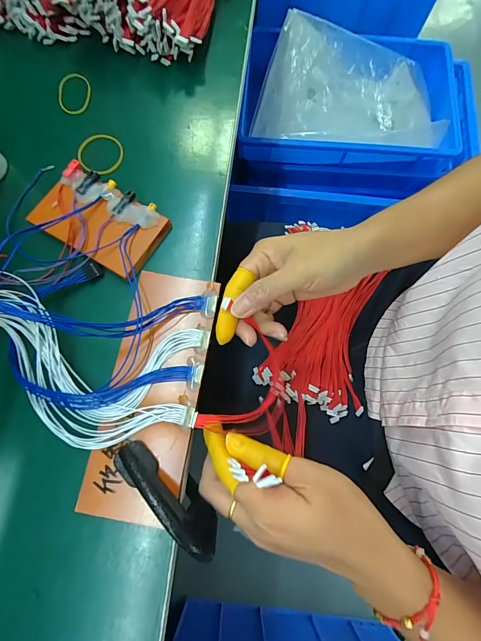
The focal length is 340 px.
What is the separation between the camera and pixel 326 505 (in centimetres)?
23.4

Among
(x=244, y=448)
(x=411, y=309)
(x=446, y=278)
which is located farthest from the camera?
(x=411, y=309)

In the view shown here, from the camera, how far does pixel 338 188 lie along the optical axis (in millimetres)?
771

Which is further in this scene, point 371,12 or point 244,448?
point 371,12

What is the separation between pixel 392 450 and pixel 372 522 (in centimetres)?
9.3

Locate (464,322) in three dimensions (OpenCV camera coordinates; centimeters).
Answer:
(16.6, 0.1, 25.5)

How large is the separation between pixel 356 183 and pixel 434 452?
646 millimetres

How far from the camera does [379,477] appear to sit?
36.7 cm

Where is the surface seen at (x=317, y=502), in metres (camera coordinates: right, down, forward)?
(0.051, 0.122, 0.232)

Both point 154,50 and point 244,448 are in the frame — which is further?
point 154,50

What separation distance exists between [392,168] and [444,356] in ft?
1.85

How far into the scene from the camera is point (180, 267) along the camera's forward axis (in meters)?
0.32

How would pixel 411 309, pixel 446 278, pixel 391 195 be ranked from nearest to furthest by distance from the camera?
pixel 446 278 < pixel 411 309 < pixel 391 195

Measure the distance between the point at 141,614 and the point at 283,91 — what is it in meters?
0.82

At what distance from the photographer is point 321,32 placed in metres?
0.68

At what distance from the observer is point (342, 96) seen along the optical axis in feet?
2.31

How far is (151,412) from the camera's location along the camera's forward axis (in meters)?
0.27

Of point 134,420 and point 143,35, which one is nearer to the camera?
point 134,420

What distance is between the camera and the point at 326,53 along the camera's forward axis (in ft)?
2.24

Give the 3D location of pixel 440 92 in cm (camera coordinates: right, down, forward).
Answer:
(44.2, -50.6, 74.7)

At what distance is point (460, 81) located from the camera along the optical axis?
0.74 metres

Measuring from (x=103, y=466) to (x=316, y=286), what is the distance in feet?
0.73

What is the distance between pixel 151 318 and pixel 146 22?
316 millimetres
